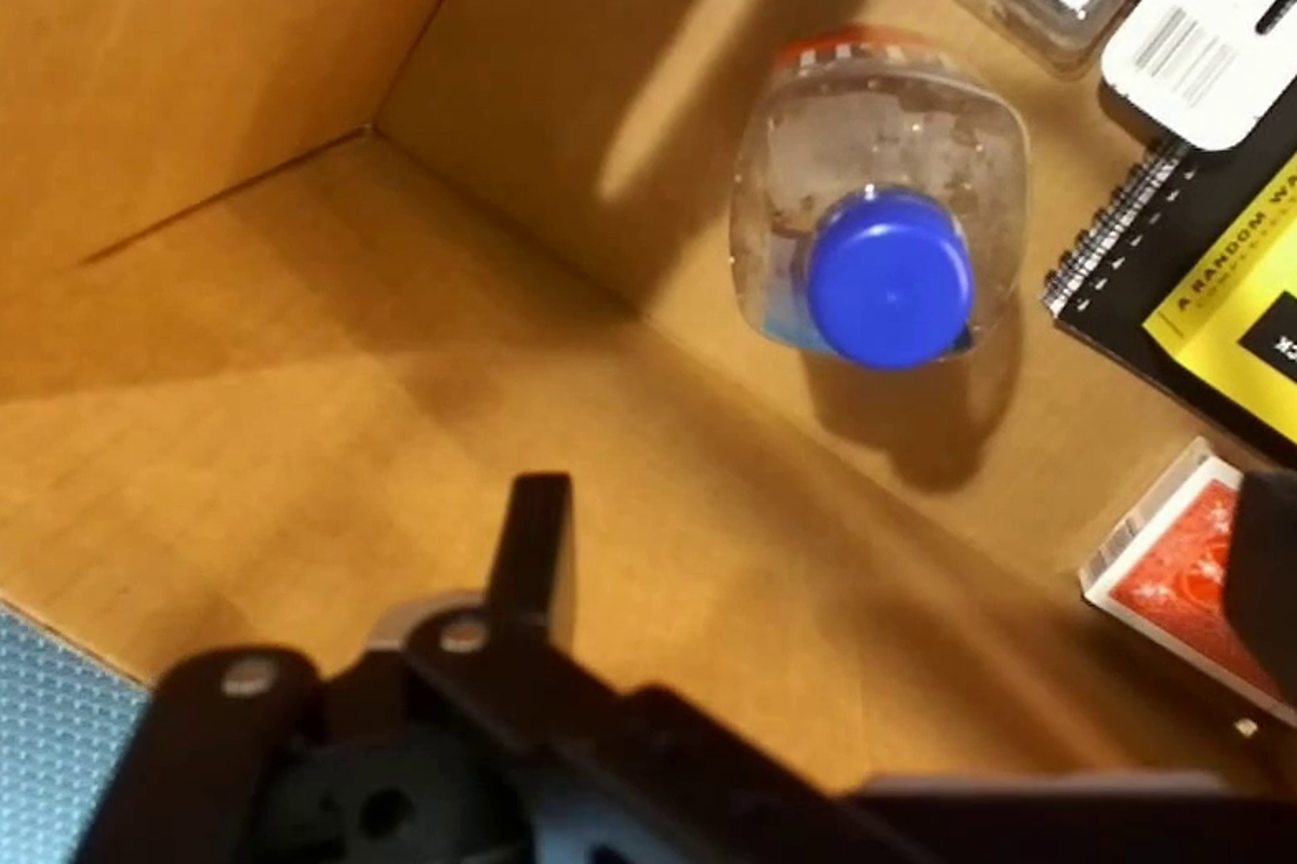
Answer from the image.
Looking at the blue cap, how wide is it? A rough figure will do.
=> 3 centimeters
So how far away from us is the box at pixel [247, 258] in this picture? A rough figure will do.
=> 27 centimeters
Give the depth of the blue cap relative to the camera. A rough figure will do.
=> 22 centimeters
